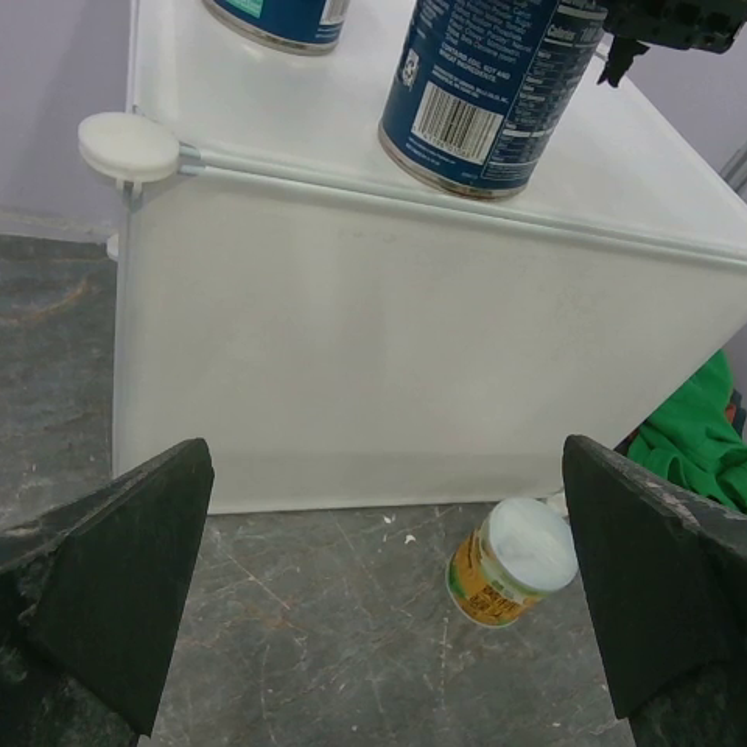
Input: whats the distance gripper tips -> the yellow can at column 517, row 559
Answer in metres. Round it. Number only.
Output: 0.33
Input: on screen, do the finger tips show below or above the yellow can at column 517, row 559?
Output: above
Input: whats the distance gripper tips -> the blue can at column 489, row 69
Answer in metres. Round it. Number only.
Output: 0.17
